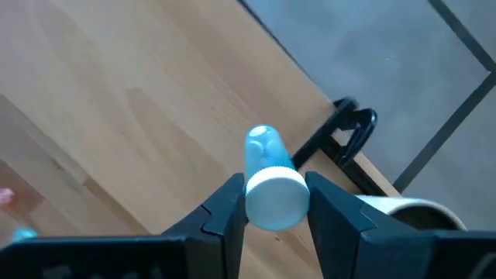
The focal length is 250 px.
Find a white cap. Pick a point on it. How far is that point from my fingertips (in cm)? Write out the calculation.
Where the fingertips would meet: at (278, 183), depth ≈ 10.9 cm
White cap: at (277, 193), depth ≈ 9.3 cm
Ahead = object depth − fingertip depth = 9.3 − 10.9 = -1.6 cm
Right of the fingertips ≈ -0.2 cm
Down from the fingertips ≈ 0.1 cm
Straight-line distance = √(ahead² + right² + down²) = √((-1.6)² + (-0.2)² + 0.1²) = 1.6 cm
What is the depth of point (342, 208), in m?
0.073
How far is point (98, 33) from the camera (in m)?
0.208
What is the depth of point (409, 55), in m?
1.325
